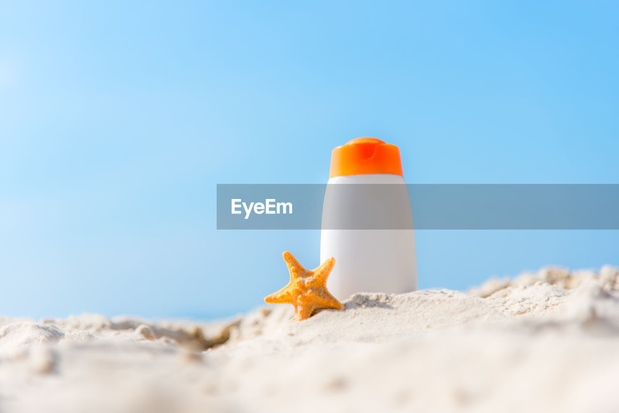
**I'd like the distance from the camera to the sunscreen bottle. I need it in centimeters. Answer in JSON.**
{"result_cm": 62.4}

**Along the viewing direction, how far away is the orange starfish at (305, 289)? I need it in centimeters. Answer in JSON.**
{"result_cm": 57.6}

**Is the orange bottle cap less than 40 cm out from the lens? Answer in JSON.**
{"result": false}

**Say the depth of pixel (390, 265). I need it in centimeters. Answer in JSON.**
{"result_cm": 62.3}

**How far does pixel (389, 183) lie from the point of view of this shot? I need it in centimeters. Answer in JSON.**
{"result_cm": 63.6}

